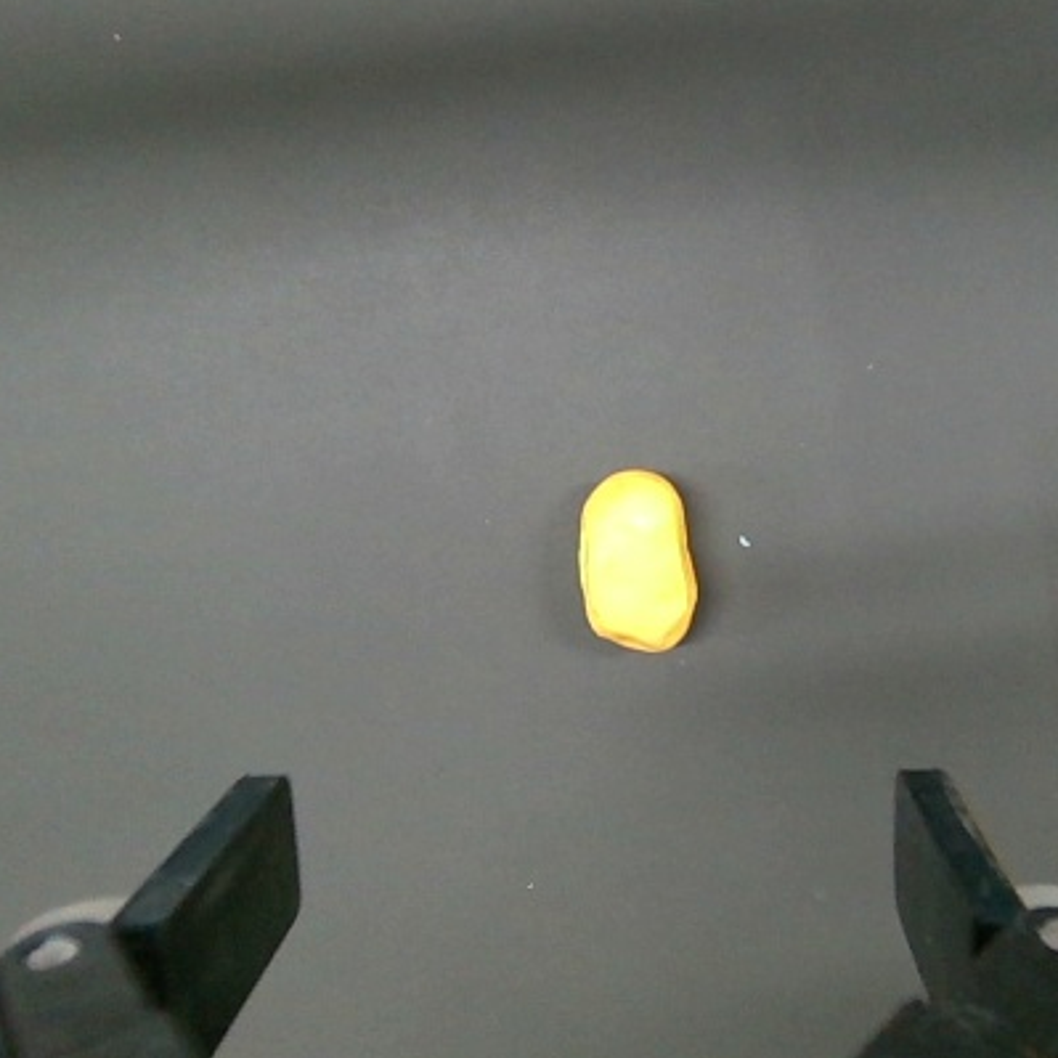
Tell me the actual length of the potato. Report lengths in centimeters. ~9.2 cm
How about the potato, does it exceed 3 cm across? yes
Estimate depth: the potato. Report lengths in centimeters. ~50.7 cm
